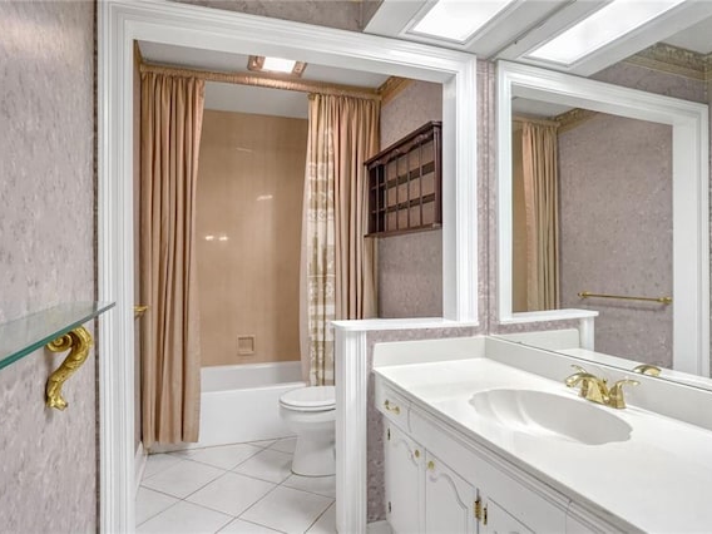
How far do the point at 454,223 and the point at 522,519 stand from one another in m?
1.31

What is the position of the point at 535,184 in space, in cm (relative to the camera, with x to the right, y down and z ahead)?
(75, -35, 179)

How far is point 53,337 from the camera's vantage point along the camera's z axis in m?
0.61

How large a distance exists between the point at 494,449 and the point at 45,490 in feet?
3.31

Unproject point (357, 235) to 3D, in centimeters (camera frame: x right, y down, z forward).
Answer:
(1, -25, 325)

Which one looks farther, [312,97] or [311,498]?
[312,97]

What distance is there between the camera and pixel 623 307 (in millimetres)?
1365

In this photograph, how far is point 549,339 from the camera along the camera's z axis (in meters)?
1.71

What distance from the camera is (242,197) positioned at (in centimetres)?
369

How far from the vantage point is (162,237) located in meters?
2.75

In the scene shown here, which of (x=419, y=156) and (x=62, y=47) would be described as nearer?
(x=62, y=47)

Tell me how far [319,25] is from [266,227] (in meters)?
2.16

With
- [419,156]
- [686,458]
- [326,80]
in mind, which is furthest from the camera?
[326,80]

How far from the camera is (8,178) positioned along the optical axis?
711 mm

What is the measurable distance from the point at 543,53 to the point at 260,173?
8.30 feet

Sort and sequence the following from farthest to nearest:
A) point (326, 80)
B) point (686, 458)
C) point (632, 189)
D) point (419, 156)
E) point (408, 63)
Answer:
point (326, 80) → point (419, 156) → point (408, 63) → point (632, 189) → point (686, 458)

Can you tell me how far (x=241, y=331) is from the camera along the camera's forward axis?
3674 millimetres

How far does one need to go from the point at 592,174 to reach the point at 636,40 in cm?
44

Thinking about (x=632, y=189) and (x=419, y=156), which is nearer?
(x=632, y=189)

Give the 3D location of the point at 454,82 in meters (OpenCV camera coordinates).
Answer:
(0.47, -0.88, 2.01)

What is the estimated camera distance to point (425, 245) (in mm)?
2689

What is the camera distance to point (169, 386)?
2721mm

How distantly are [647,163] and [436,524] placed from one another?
131 cm
